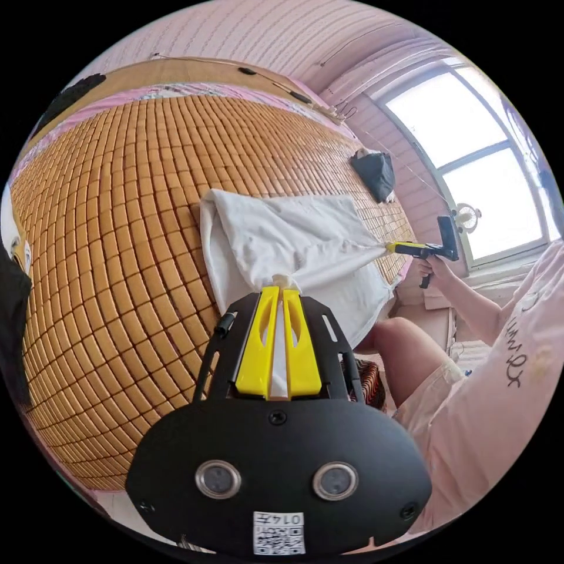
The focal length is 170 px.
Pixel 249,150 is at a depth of 0.286 m.
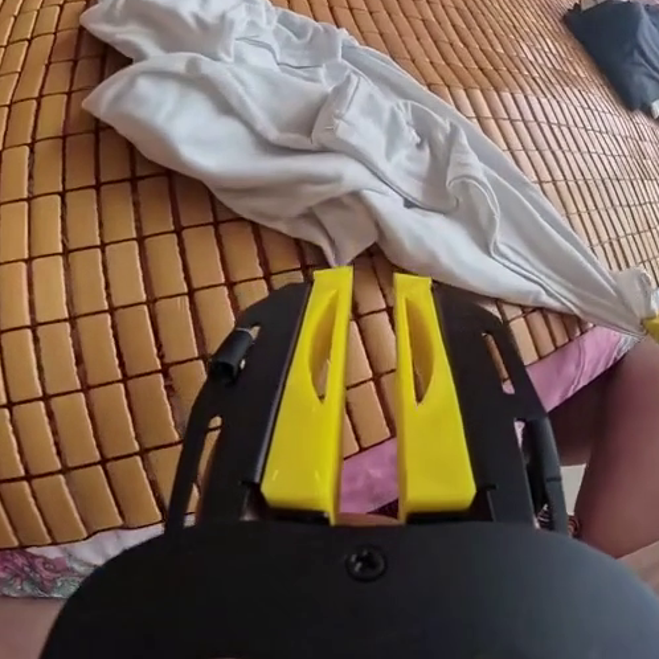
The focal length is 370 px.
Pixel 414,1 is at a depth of 0.307 m.
